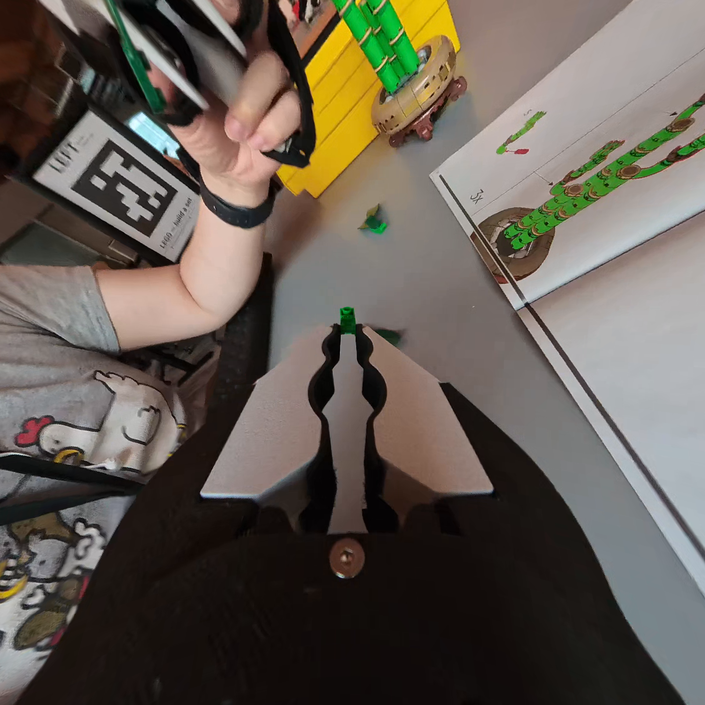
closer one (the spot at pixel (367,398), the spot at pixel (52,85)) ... spot at pixel (367,398)
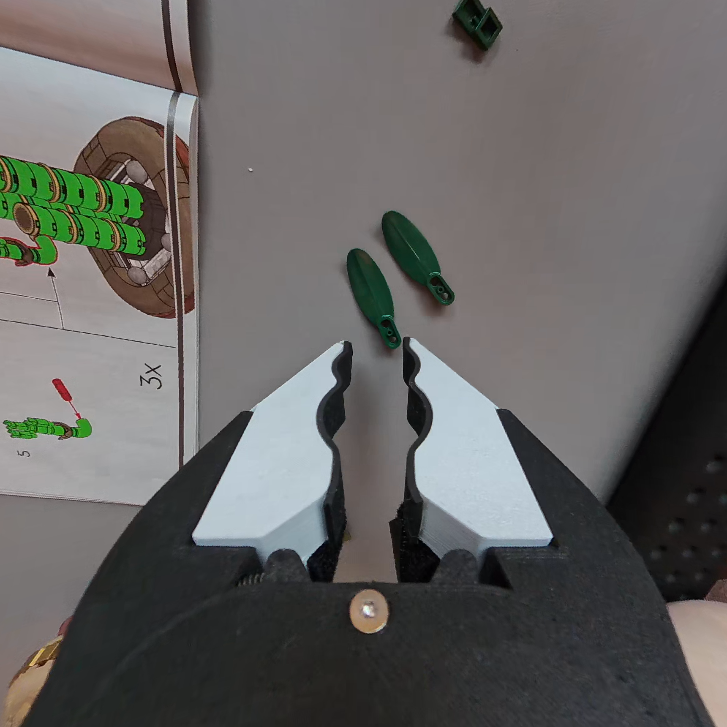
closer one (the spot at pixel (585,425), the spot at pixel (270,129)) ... spot at pixel (270,129)
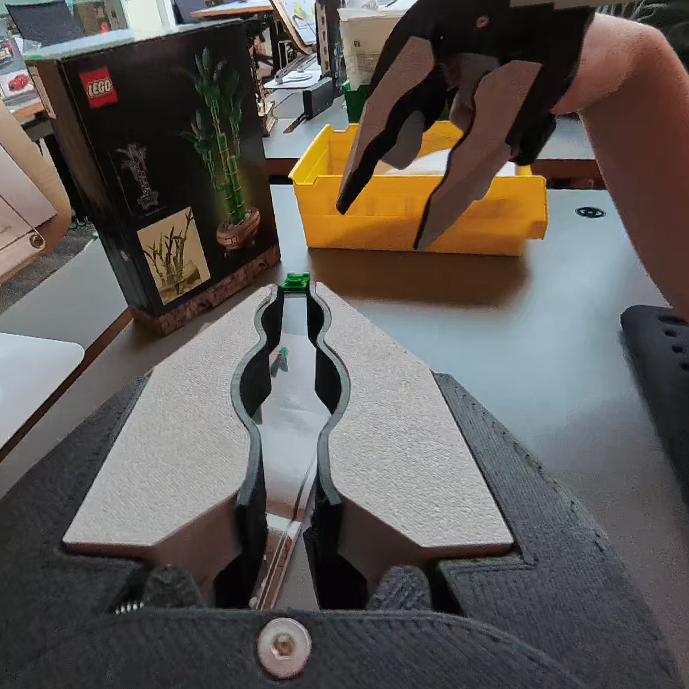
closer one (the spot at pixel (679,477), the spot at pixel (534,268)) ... spot at pixel (679,477)
